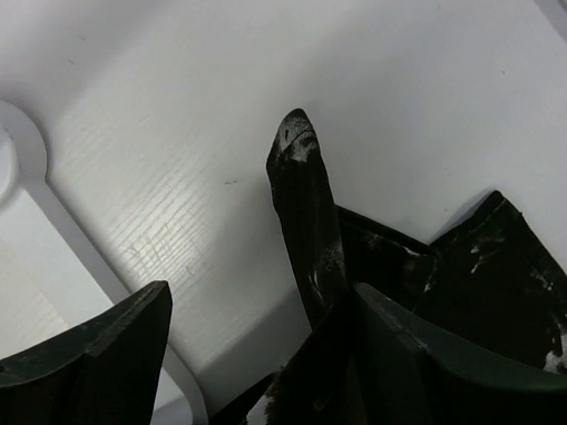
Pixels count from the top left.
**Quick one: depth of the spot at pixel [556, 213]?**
Estimated at 9.8 inches.

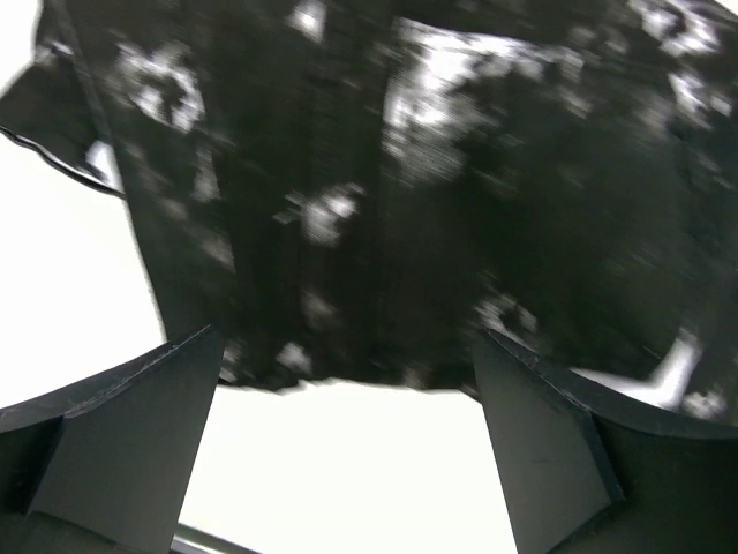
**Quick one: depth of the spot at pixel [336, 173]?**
Estimated at 8.0 inches.

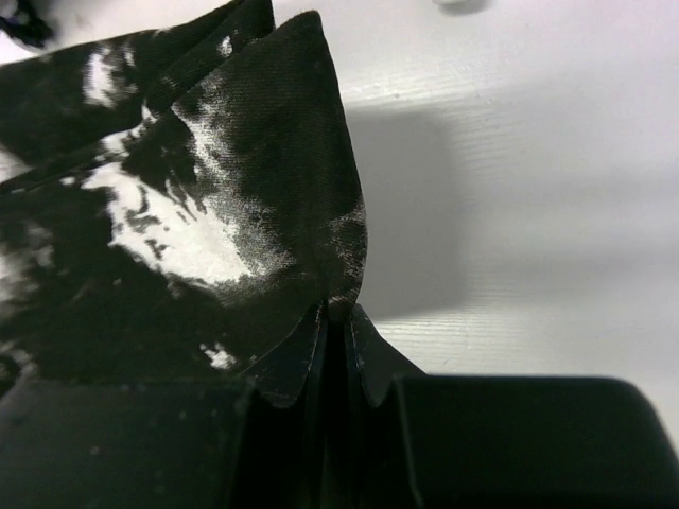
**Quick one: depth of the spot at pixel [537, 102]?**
Estimated at 10.4 inches.

